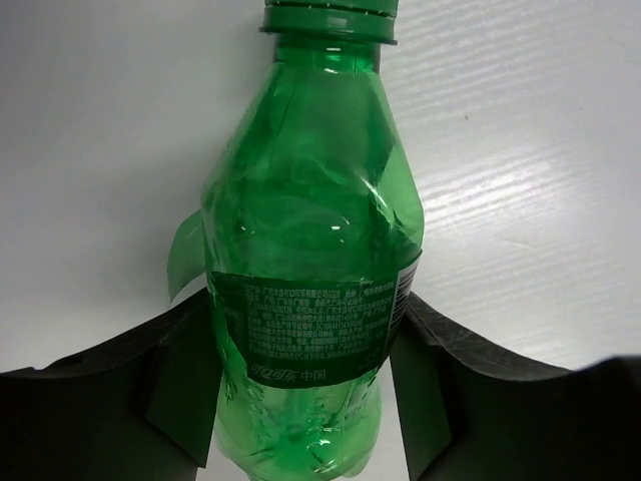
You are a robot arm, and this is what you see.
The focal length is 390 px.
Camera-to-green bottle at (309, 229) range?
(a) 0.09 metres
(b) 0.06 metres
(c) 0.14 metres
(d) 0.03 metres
(a) 0.09 metres
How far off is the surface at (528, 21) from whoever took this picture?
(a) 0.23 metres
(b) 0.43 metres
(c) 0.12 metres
(c) 0.12 metres
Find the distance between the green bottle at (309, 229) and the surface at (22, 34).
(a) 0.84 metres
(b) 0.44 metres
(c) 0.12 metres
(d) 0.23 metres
(c) 0.12 metres
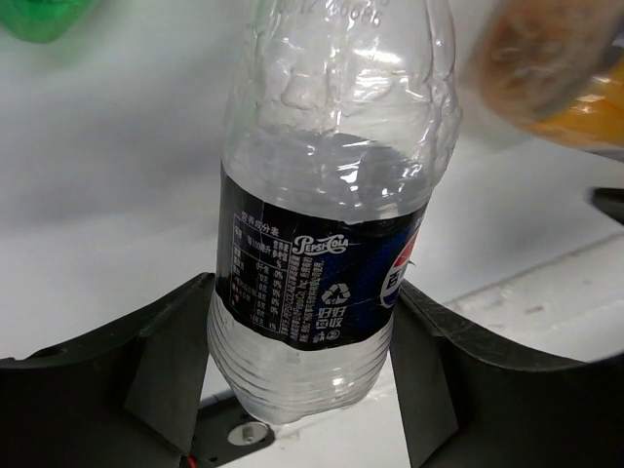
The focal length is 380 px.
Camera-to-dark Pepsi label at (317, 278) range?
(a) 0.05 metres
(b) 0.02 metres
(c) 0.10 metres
(c) 0.10 metres
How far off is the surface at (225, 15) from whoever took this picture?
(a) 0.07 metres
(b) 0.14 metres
(b) 0.14 metres
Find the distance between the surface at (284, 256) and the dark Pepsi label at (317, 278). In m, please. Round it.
0.01 metres
